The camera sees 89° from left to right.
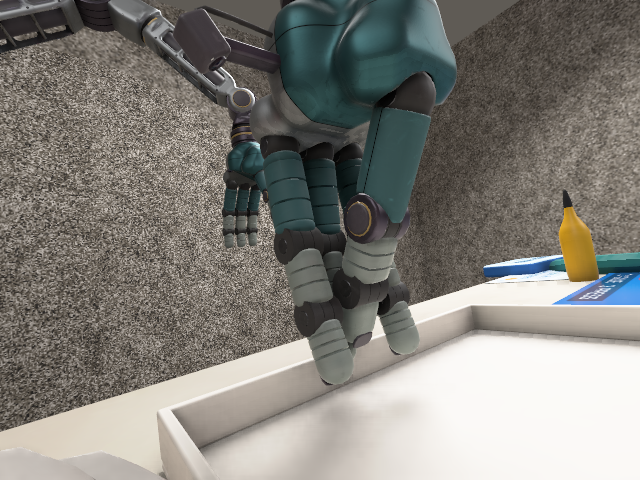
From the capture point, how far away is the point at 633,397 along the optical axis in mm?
203

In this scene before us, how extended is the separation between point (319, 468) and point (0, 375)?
5.041 ft

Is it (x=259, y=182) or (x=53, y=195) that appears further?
(x=53, y=195)

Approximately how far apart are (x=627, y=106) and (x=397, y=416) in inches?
92.31

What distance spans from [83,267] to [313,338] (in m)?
1.490

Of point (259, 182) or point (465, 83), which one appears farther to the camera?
point (465, 83)

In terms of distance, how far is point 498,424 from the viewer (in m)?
0.196

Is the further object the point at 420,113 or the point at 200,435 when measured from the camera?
the point at 200,435

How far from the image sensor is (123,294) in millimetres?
1413

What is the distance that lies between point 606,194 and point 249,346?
2.150 meters

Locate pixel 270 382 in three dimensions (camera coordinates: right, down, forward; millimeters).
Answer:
(-39, 112, 254)

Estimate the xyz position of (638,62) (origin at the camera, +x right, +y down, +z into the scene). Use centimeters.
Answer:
(166.0, -92.5, 168.8)

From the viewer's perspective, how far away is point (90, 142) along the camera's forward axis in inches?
56.22

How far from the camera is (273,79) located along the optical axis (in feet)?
0.701

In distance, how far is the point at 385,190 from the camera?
0.682 feet

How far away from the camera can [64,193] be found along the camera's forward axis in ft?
4.409

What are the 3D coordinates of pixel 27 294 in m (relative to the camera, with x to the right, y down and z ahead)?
(-1.108, 0.206, 1.227)

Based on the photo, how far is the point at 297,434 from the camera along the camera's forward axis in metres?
0.219

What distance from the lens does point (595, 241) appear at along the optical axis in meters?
1.872

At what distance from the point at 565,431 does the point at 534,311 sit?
214 millimetres

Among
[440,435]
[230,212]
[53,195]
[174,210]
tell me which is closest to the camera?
[440,435]

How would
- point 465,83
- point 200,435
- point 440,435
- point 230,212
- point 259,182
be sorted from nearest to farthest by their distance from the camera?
point 440,435, point 200,435, point 259,182, point 230,212, point 465,83

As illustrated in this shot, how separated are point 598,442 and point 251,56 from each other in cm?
28.3
